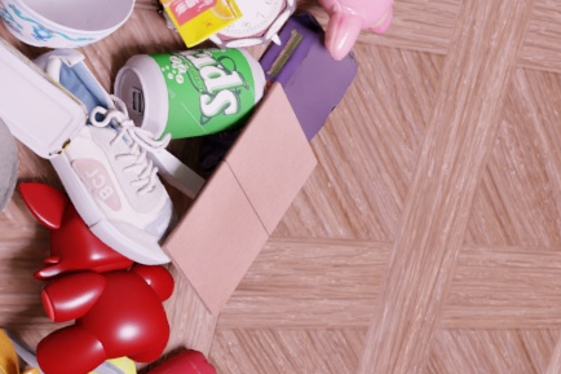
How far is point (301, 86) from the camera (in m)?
1.25
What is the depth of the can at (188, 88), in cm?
120.4
